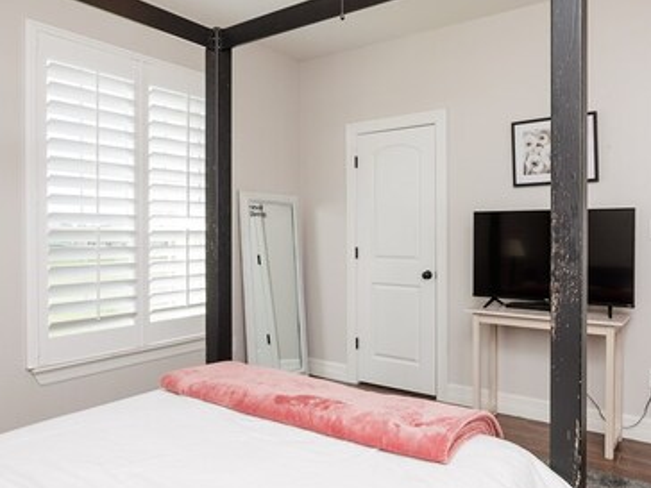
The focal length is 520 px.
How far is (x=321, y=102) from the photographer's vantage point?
4.50m

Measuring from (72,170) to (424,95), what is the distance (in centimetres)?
240

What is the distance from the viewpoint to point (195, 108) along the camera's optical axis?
12.1 ft

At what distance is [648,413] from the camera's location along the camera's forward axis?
293 centimetres

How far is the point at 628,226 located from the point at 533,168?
2.37ft

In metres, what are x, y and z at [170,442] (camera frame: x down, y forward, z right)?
(0.52, 1.41, -0.40)

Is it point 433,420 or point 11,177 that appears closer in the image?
point 433,420

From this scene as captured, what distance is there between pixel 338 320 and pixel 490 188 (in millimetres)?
1719

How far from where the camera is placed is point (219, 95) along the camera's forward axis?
6.99ft

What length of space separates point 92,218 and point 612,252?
297 centimetres

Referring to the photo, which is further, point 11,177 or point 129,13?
point 11,177

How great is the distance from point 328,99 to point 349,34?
2.06 feet

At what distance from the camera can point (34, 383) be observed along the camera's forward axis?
9.67ft

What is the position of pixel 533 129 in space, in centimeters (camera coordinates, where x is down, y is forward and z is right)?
(-75, 329, 137)

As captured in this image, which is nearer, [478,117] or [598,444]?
[598,444]

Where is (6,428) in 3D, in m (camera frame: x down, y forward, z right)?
(0.94, 2.86, -1.62)

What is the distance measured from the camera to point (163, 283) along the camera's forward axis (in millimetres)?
3493

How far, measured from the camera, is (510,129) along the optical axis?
342 centimetres

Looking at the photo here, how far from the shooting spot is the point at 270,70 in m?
4.39

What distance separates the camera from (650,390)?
9.62ft

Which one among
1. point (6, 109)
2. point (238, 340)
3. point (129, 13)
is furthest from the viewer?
point (238, 340)

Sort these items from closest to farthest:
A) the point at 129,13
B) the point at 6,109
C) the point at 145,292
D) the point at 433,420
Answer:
the point at 433,420 < the point at 129,13 < the point at 6,109 < the point at 145,292

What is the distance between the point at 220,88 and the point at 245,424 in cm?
131
